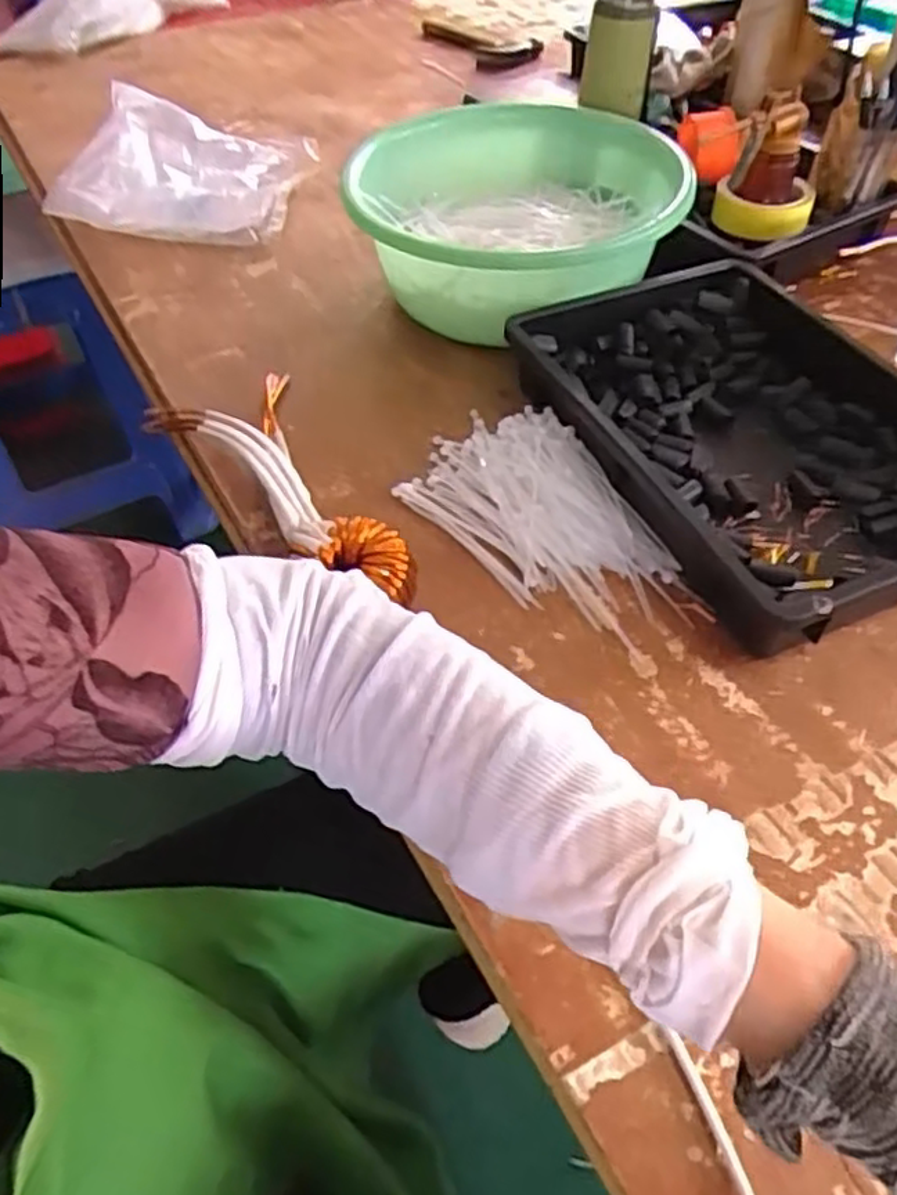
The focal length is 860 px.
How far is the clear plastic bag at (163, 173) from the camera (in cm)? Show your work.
Opposite edges: (76, 155), (285, 220)
True size ≈ 24.4 cm
Size in the image = √((285 - 76)² + (220 - 155)²) = 219 px
Depth = focal length × true size / size in the image = 860 × 24.4 / 219 = 95.8 cm
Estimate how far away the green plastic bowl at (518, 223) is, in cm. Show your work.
Opposite edges: (342, 196), (696, 196)
True size ≈ 33.6 cm
Size in the image = 696 - 342 = 354 px
Depth = focal length × true size / size in the image = 860 × 33.6 / 354 = 81.6 cm
